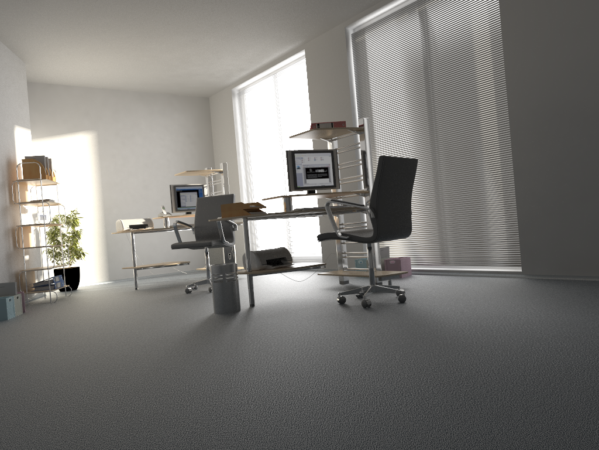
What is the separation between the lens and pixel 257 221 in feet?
26.8

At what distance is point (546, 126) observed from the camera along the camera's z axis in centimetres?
429

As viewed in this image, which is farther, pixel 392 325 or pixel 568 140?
pixel 568 140

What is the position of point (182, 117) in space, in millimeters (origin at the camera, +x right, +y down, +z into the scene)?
(-1975, -1817, 8779)

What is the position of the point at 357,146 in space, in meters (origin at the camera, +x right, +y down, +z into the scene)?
(0.69, -0.94, 6.20)

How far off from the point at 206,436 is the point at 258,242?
687cm

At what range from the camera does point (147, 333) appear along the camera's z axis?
3.39 metres

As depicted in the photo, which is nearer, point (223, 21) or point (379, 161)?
point (379, 161)

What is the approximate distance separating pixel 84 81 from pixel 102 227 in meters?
2.16

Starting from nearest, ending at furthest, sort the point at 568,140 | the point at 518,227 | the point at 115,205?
the point at 568,140 → the point at 518,227 → the point at 115,205

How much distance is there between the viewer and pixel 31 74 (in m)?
7.11

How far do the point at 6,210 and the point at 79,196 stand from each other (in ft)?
6.81

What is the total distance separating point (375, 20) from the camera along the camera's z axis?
5.96 metres

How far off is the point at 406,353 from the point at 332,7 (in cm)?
453

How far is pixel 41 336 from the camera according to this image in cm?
362

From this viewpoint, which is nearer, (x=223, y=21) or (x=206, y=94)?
(x=223, y=21)

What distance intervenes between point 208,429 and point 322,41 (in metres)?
5.74

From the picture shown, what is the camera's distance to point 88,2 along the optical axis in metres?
5.14

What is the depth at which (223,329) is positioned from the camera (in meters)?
3.29

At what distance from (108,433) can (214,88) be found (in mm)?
7532

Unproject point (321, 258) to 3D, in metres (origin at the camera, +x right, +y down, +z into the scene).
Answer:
(0.29, 0.45, 6.92)

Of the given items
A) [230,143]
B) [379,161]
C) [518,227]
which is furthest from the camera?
[230,143]

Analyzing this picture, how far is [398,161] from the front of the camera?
3.68 metres
